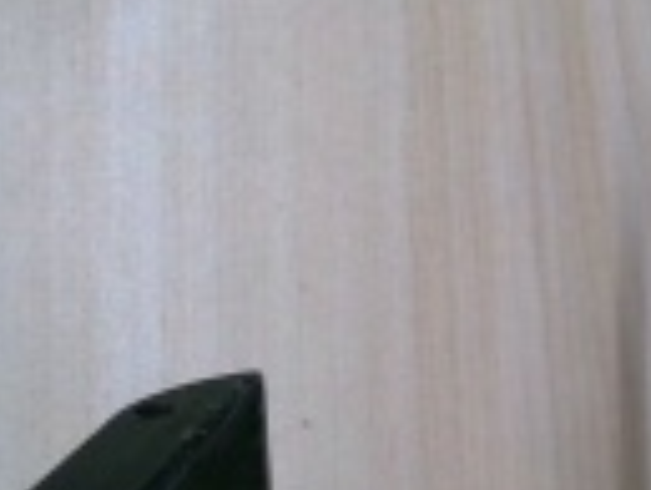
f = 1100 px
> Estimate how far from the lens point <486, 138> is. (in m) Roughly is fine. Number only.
0.18
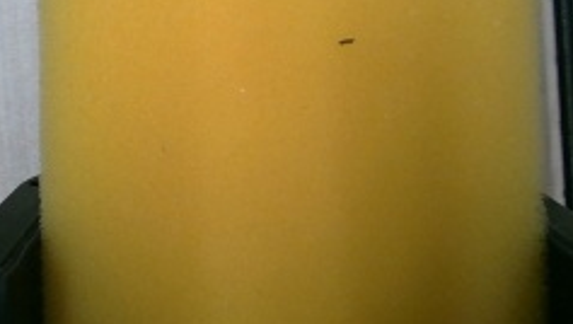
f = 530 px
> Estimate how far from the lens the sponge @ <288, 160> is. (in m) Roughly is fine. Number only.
0.06
